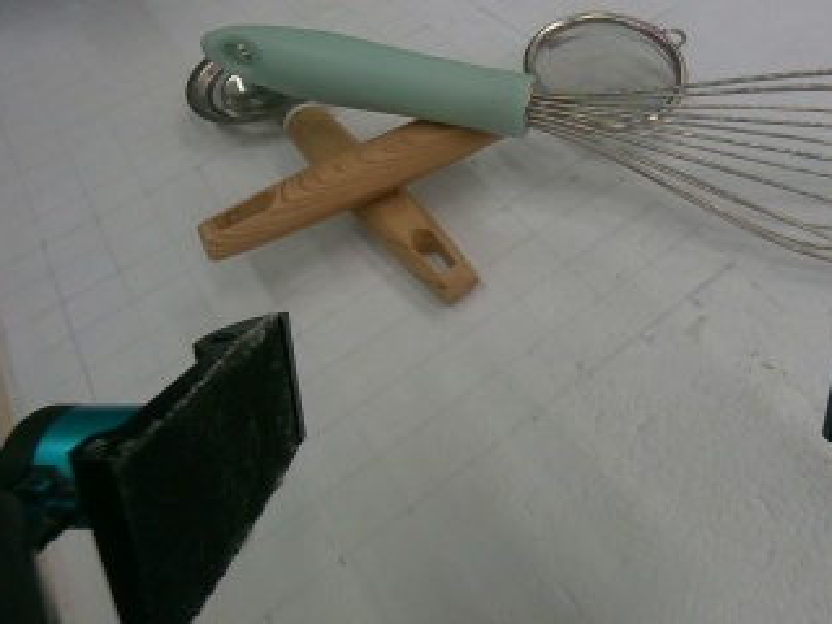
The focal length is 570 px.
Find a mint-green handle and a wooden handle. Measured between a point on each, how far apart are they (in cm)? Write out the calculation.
Mint-green handle: at (328, 68), depth ≈ 19.9 cm
Wooden handle: at (422, 146), depth ≈ 20.6 cm
Offset across the image ≈ 4.1 cm
Depth offset = 20.6 - 19.9 = 0.7 cm
Distance = sqrt(offset across the image^2 + depth offset^2) = sqrt(4.1^2 + 0.7^2) = 4.2 cm
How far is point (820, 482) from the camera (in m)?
0.161
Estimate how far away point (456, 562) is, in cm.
15.9
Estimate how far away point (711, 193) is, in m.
0.224
